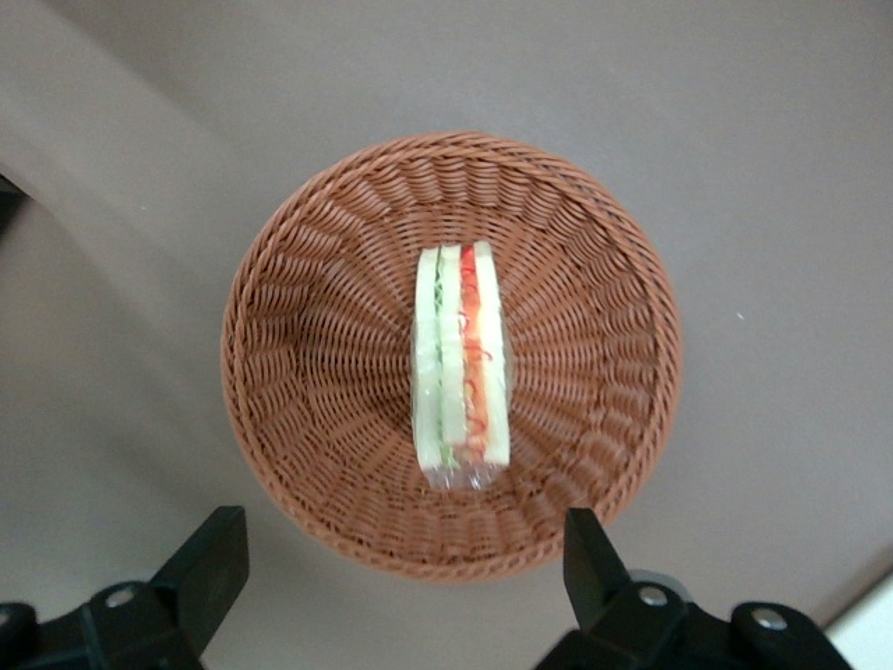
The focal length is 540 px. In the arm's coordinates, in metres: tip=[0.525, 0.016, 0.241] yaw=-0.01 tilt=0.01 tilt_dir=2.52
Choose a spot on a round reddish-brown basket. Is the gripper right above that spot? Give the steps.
Round reddish-brown basket: at (316, 281)
Where the gripper would land: (429, 399)
Gap right in the image ≈ -0.083 m
Gap up in the image ≈ 0.061 m
Image right, in the arm's axes = (cos(yaw), sin(yaw)) = (cos(-0.01), sin(-0.01)) = (1.000, -0.010)
Image up, in the arm's axes = (-sin(yaw), cos(yaw)) = (0.010, 1.000)
Move = gap right × image right + gap up × image up = -0.083 × (1.000, -0.010) + 0.061 × (0.010, 1.000) = (-0.082, 0.062) m
New position = tip + move = (0.525, 0.016) + (-0.082, 0.062) = (0.443, 0.078) m
Distance to move = √((-0.082)² + 0.062²) = 0.103 m
Lined up (within 0.02 m)? 0.103 ≥ 0.02, so no
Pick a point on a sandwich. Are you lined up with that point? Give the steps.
Sandwich: at (459, 366)
Where the gripper would land: (429, 399)
Gap right in the image ≈ 0.017 m
Gap up in the image ≈ 0.017 m
Image right, in the arm's axes = (cos(yaw), sin(yaw)) = (cos(-0.01), sin(-0.01)) = (1.000, -0.010)
Image up, in the arm's axes = (-sin(yaw), cos(yaw)) = (0.010, 1.000)
Move = gap right × image right + gap up × image up = 0.017 × (1.000, -0.010) + 0.017 × (0.010, 1.000) = (0.017, 0.017) m
New position = tip + move = (0.525, 0.016) + (0.017, 0.017) = (0.542, 0.033) m
Distance to move = √(0.017² + 0.017²) = 0.024 m
Lined up (within 0.02 m)? 0.024 ≥ 0.02, so no
